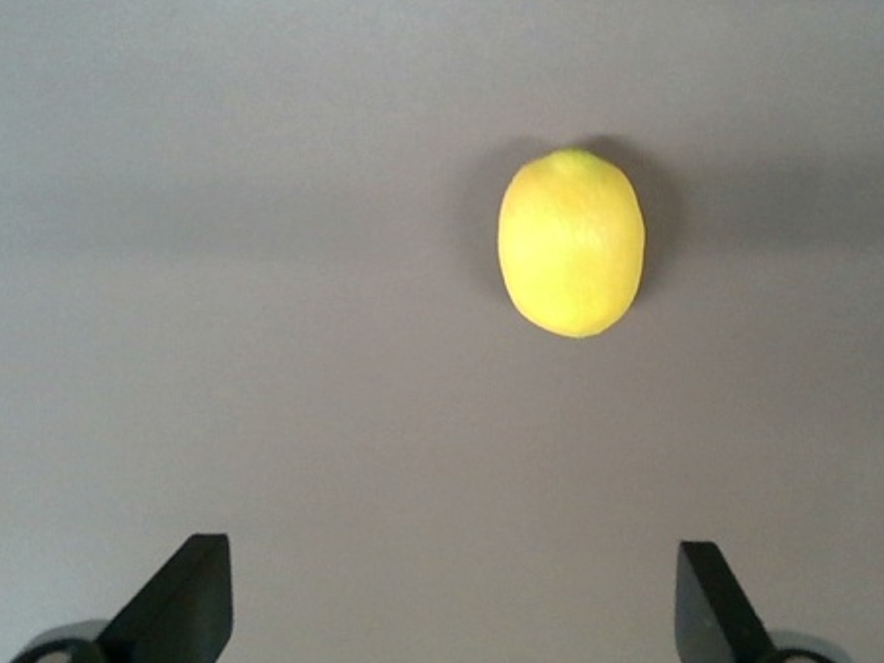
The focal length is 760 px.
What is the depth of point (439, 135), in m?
0.351
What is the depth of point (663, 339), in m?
0.381
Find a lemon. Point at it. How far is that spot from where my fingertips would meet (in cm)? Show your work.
Where the fingertips would meet: pixel (455, 578), depth: about 16.4 cm
Lemon: pixel (572, 223), depth: about 29.6 cm
Ahead = object depth - fingertip depth = 29.6 - 16.4 = 13.2 cm
Right of the fingertips: about 3.7 cm
Down from the fingertips: about -8.9 cm
Straight-line distance = sqrt(ahead^2 + right^2 + down^2) = sqrt(13.2^2 + 3.7^2 + (-8.9)^2) = 16.3 cm
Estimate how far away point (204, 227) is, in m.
0.388
